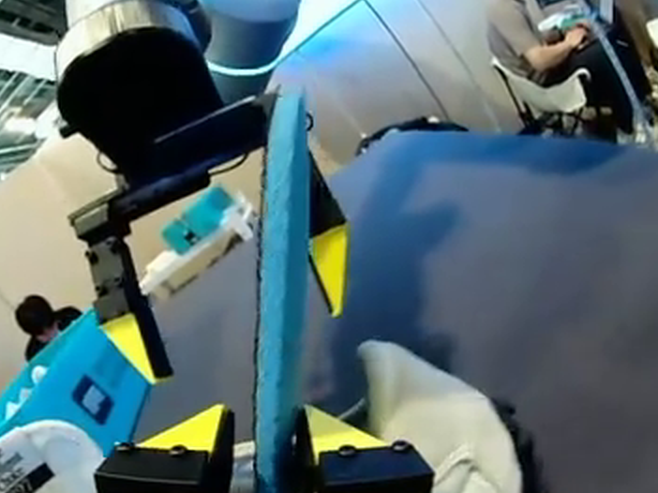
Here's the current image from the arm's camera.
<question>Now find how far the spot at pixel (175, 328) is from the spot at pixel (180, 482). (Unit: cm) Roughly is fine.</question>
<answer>69</answer>
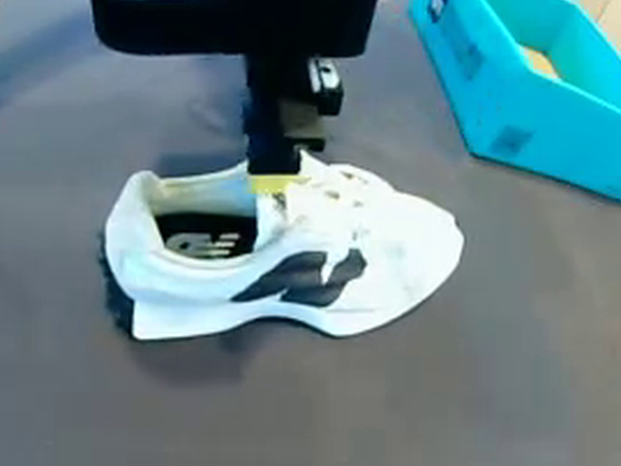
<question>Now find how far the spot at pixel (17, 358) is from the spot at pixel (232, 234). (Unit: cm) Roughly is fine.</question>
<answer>19</answer>
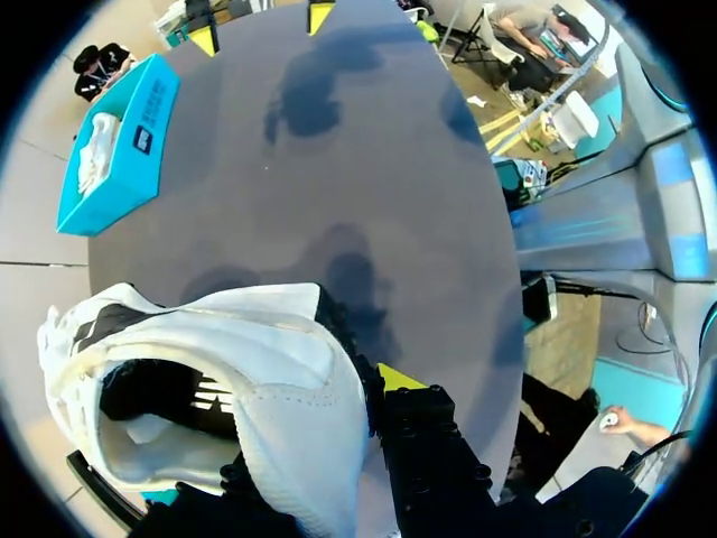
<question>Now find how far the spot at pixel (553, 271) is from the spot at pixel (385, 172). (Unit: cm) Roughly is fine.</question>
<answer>65</answer>
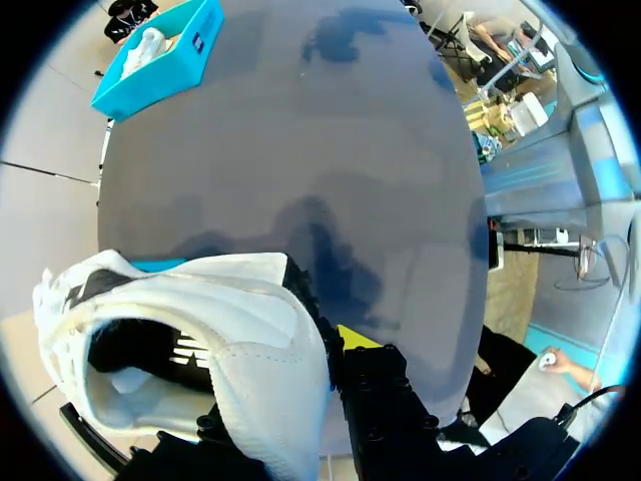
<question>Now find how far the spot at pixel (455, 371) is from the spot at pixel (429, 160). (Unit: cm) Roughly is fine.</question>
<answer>51</answer>
